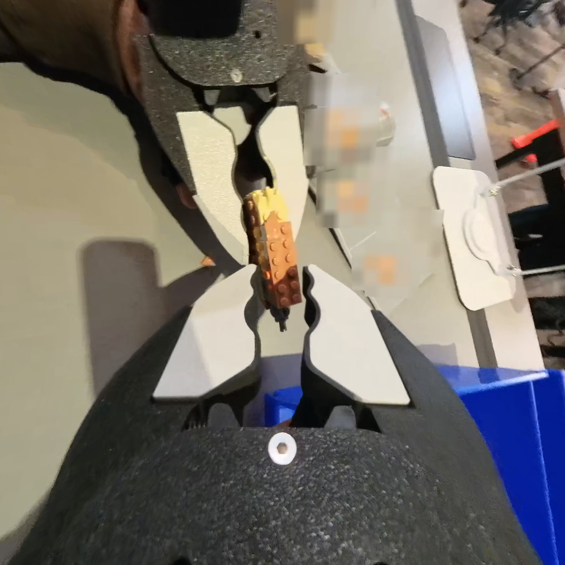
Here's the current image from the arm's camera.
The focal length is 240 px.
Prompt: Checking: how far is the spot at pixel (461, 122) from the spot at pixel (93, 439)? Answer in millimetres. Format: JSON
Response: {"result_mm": 611}

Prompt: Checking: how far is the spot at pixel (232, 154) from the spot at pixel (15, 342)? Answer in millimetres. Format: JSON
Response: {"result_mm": 186}

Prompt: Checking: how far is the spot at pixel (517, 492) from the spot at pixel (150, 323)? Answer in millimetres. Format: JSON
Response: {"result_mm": 419}

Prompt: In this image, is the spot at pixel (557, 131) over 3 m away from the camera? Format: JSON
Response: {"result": false}

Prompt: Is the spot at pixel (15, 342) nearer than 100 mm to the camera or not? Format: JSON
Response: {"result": false}

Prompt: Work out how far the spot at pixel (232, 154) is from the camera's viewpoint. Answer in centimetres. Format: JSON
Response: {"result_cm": 13.5}

